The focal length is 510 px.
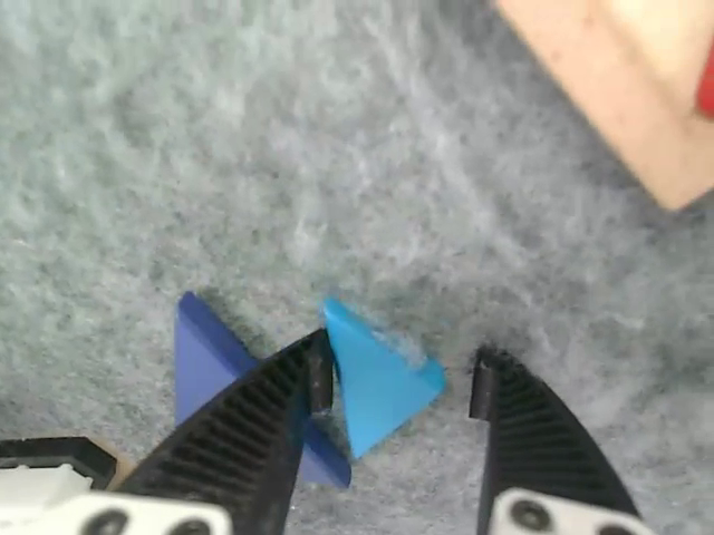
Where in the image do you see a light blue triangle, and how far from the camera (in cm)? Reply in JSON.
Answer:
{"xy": [379, 385], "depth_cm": 11.7}

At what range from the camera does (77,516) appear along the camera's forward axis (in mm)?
70

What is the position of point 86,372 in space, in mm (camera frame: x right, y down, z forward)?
(-70, 29, 134)

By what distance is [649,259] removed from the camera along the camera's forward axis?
99mm

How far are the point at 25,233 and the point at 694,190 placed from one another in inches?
5.20

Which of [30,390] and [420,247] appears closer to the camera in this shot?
[420,247]

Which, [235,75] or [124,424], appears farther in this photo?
[124,424]

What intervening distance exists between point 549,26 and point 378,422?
0.090 metres

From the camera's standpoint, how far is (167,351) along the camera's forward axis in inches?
5.00

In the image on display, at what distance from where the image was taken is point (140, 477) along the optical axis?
0.079 metres

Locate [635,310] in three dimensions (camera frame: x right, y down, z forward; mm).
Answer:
(59, 10, 105)

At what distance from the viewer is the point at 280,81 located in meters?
0.089

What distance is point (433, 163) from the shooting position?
3.69 inches

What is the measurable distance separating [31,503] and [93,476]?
0.017m

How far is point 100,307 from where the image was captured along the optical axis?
12.2 cm

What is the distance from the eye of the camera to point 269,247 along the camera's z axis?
0.353ft

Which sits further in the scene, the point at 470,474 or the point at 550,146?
the point at 470,474

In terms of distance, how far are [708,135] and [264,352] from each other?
9.8cm
